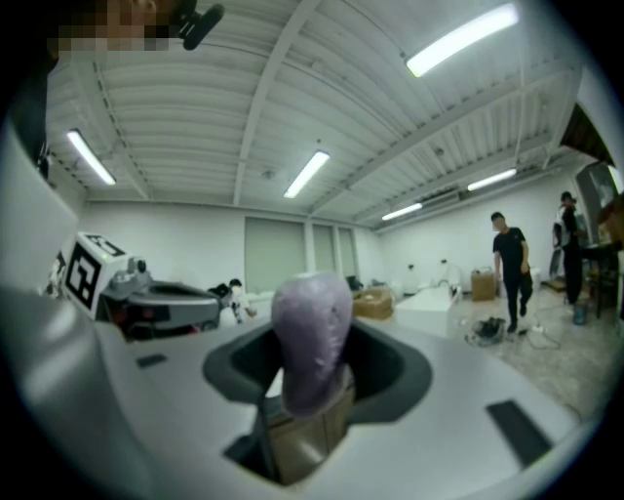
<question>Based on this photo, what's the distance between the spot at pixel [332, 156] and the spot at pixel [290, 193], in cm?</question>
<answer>96.8 cm.</answer>
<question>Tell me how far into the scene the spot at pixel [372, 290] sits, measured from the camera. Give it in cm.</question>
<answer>329.2 cm.</answer>
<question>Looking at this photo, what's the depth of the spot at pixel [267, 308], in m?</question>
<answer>2.638 m.</answer>
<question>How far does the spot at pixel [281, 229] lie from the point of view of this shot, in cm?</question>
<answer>378.7 cm.</answer>
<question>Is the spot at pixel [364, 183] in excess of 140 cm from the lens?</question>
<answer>Yes.</answer>
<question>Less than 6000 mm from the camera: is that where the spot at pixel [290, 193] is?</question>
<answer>Yes.</answer>
